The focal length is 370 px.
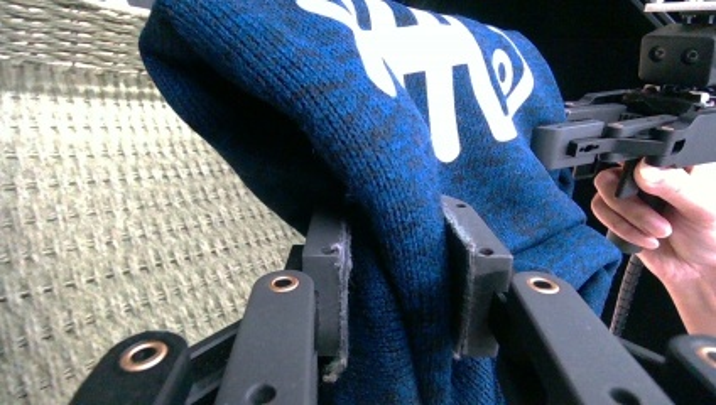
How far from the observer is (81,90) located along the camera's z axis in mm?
306

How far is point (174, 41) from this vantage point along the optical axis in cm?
8.3

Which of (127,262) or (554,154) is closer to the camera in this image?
(554,154)

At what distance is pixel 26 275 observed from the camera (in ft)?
0.731

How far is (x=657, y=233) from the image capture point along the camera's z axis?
0.827 feet

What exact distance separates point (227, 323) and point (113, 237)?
0.337 ft

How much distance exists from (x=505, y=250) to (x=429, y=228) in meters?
0.017

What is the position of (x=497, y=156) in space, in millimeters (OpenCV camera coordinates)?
(61, -20, 157)

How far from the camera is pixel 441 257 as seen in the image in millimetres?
86

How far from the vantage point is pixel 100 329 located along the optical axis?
23.0cm

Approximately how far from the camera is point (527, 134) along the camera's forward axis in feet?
0.647

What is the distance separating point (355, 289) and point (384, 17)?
0.303 ft

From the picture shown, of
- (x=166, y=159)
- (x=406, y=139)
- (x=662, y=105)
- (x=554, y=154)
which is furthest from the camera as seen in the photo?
(x=166, y=159)

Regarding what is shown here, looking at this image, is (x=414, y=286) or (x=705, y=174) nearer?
(x=414, y=286)

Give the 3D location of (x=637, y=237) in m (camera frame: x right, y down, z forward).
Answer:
(0.203, 0.026, 0.262)

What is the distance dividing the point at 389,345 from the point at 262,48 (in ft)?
0.235

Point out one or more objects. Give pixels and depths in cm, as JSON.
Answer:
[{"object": "knit", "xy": [397, 159], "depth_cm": 8.1}]

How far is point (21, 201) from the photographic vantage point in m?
0.240
